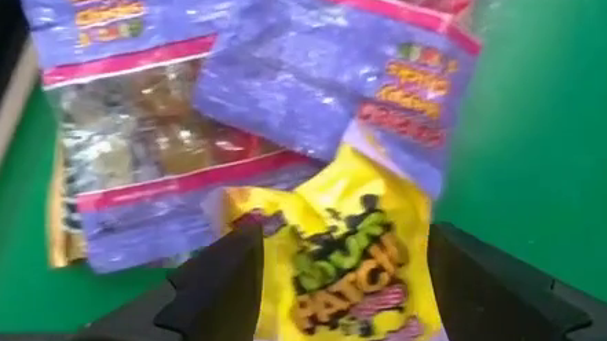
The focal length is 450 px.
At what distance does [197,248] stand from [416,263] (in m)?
0.06

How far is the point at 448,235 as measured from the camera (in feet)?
0.32

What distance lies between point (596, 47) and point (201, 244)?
0.419 ft

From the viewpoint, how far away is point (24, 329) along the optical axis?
0.480 ft

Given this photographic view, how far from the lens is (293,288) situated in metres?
0.11

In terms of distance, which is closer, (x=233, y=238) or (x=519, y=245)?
(x=233, y=238)

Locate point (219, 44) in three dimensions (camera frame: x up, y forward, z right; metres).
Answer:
(0.034, 0.120, -0.023)

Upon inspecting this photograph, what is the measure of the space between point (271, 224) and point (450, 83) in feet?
0.21

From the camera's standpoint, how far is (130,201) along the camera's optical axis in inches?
4.87

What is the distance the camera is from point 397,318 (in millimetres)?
113

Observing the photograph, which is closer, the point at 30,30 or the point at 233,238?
the point at 233,238

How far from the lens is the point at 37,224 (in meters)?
0.14

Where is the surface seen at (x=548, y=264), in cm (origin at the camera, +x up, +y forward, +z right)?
(-2.8, 13.1, 7.3)

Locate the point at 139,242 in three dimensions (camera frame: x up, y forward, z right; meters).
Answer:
(-0.020, 0.125, -0.046)

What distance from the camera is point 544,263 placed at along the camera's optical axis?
13.1cm

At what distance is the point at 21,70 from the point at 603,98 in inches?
6.97

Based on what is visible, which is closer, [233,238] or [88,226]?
[233,238]

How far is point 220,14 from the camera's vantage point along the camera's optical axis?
12.0 cm

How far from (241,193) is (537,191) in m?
0.09

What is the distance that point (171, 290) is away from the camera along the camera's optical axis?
2.75 inches

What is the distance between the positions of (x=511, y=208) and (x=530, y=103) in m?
0.03
